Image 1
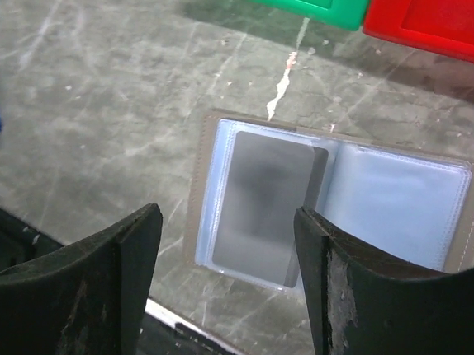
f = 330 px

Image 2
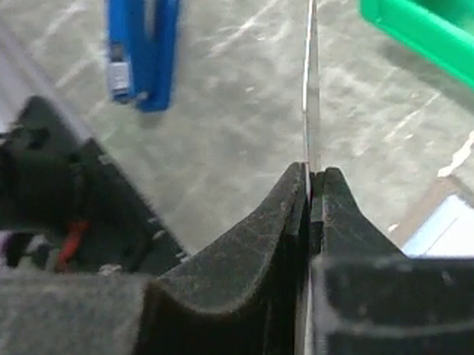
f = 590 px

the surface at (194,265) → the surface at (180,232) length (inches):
13.8
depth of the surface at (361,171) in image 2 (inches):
13.8
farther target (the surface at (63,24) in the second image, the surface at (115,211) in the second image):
surface at (63,24) in the second image
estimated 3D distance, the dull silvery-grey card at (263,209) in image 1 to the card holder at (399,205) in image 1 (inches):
3.1
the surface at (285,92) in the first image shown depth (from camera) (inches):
7.5
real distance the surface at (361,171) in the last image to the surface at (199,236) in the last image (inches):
5.2
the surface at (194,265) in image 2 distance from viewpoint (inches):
3.5
